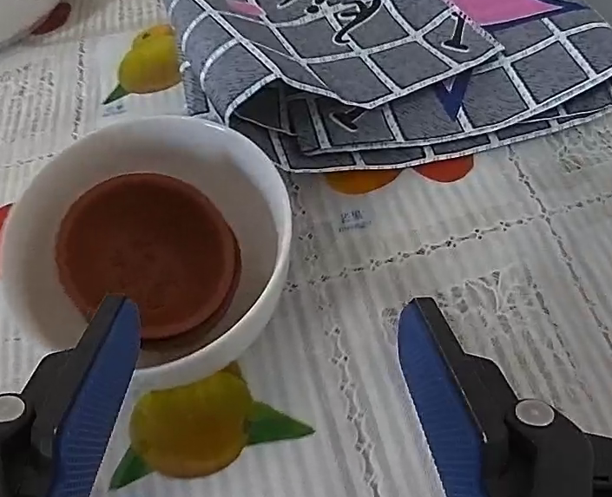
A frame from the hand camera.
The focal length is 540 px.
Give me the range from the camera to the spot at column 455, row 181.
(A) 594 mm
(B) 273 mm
(B) 273 mm
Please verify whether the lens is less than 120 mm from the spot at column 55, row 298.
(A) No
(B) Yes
(A) No
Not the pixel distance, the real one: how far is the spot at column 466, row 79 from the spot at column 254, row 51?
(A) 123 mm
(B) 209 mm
(A) 123 mm
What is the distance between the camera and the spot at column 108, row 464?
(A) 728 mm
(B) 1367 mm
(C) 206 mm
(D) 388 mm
(C) 206 mm
